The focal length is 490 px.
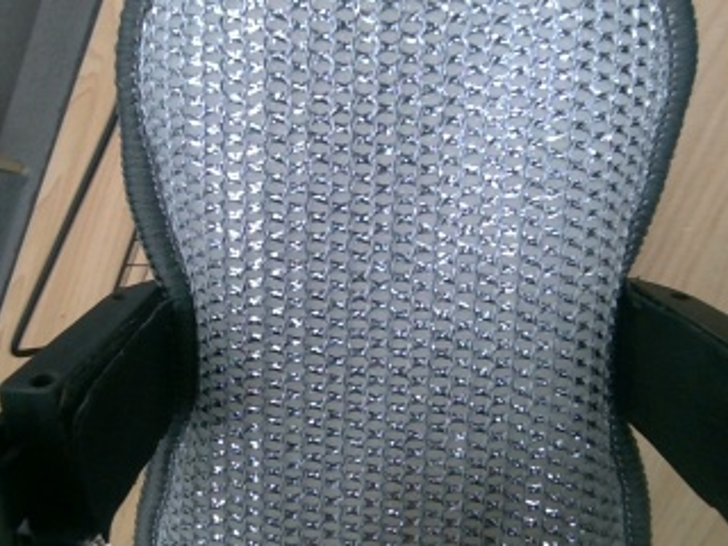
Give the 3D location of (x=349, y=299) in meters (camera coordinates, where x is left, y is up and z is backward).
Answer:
(0.002, -0.004, -0.078)

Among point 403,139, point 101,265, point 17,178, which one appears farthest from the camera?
point 17,178

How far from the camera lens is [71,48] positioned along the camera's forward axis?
3.757 ft

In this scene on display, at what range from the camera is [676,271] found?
22.1 cm

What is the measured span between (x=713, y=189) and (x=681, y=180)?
0.040ft

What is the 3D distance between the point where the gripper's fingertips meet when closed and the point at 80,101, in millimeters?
351

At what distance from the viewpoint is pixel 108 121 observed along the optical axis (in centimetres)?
34.4

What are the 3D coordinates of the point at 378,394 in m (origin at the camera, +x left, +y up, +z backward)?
(-0.002, -0.020, -0.081)

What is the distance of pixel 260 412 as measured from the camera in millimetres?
81

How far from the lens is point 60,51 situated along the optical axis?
1160mm

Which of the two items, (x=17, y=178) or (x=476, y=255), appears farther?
(x=17, y=178)

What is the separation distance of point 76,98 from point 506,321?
391 mm

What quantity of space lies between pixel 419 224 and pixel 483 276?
0.043 feet

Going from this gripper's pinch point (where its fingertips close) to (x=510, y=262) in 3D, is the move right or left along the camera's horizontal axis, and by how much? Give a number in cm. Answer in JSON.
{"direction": "right", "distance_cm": 1.9}

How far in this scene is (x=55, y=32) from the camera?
1.166 metres

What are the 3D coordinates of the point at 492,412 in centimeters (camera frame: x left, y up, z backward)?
(-2.1, -2.3, -8.2)

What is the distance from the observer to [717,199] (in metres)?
0.217

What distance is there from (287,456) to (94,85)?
369 mm

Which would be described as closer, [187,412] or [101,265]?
[187,412]

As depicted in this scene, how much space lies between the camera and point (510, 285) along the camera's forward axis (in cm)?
7.9

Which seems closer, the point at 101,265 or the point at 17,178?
the point at 101,265

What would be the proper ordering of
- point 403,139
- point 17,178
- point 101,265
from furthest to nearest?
1. point 17,178
2. point 101,265
3. point 403,139

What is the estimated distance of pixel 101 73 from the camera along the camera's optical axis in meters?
0.348

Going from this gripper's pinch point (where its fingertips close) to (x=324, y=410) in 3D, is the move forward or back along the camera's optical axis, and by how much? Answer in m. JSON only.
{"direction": "back", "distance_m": 0.032}

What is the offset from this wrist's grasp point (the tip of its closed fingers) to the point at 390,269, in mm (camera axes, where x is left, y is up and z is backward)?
(0, 7, 35)
